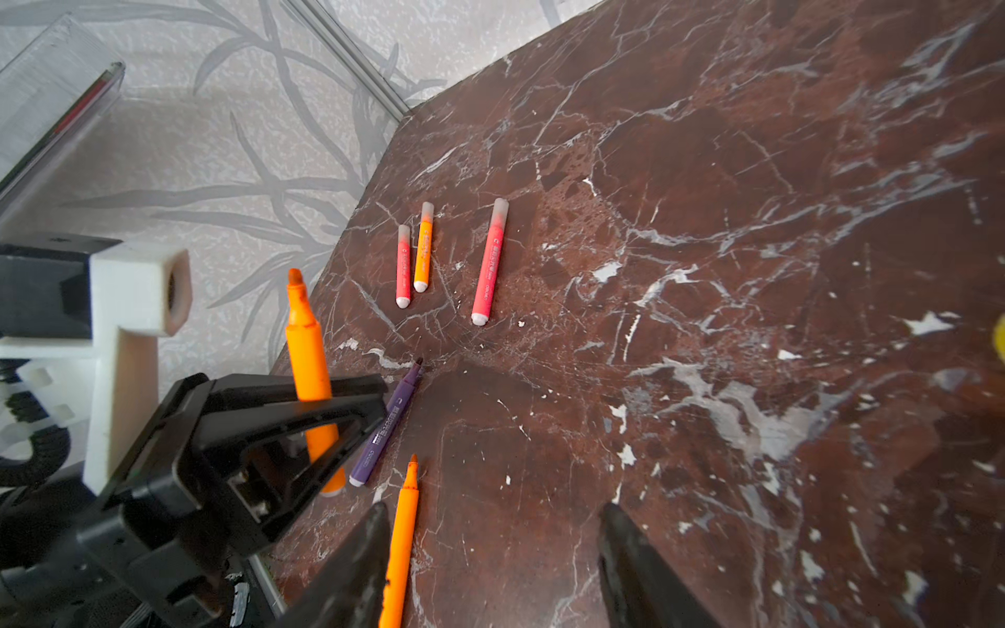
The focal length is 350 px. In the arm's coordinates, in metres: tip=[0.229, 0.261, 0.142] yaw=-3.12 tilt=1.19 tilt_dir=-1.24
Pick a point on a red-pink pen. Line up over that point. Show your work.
Red-pink pen: at (493, 245)
Where the gripper would land: (645, 548)
Offset right in the picture ≈ -0.078 m
Offset up in the picture ≈ 0.242 m
Picture right, in the arm's axes = (cos(yaw), sin(yaw)) = (cos(-3.12), sin(-3.12)) = (-1.000, -0.022)
Picture up, in the arm's axes = (-sin(yaw), cos(yaw)) = (0.022, -1.000)
Move = offset right * picture right + offset up * picture up = -0.078 * (-1.000, -0.022) + 0.242 * (0.022, -1.000) = (0.083, -0.240) m
Target = tip + move = (0.229, 0.261) + (0.083, -0.240) = (0.312, 0.021) m
Length of the move = sqrt(0.083^2 + (-0.240)^2) = 0.254 m
Already lined up (within 0.02 m)? 0.254 >= 0.02, so no
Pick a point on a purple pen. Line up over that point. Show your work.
Purple pen: at (403, 393)
Where the gripper would land: (645, 548)
Offset right in the picture ≈ -0.189 m
Offset up in the picture ≈ 0.127 m
Picture right, in the arm's axes = (cos(yaw), sin(yaw)) = (cos(-3.12), sin(-3.12)) = (-1.000, -0.022)
Picture up, in the arm's axes = (-sin(yaw), cos(yaw)) = (0.022, -1.000)
Move = offset right * picture right + offset up * picture up = -0.189 * (-1.000, -0.022) + 0.127 * (0.022, -1.000) = (0.192, -0.123) m
Target = tip + move = (0.229, 0.261) + (0.192, -0.123) = (0.421, 0.138) m
Length of the move = sqrt(0.192^2 + (-0.123)^2) = 0.228 m
Already lined up (within 0.02 m)? 0.228 >= 0.02, so no
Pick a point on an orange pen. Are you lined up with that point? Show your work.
Orange pen: at (309, 360)
Where the gripper would land: (645, 548)
Offset right in the picture ≈ -0.094 m
Offset up in the picture ≈ 0.070 m
Picture right, in the arm's axes = (cos(yaw), sin(yaw)) = (cos(-3.12), sin(-3.12)) = (-1.000, -0.022)
Picture up, in the arm's axes = (-sin(yaw), cos(yaw)) = (0.022, -1.000)
Move = offset right * picture right + offset up * picture up = -0.094 * (-1.000, -0.022) + 0.070 * (0.022, -1.000) = (0.096, -0.068) m
Target = tip + move = (0.229, 0.261) + (0.096, -0.068) = (0.325, 0.193) m
Length of the move = sqrt(0.096^2 + (-0.068)^2) = 0.118 m
Lined up (within 0.02 m)? 0.118 >= 0.02, so no
